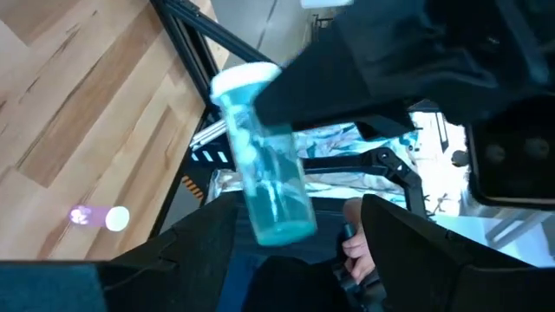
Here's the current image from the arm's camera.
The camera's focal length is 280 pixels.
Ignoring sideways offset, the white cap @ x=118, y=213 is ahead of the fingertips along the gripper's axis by 17.2 centimeters.
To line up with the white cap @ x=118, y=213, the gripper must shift left.
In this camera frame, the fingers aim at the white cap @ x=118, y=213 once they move down.
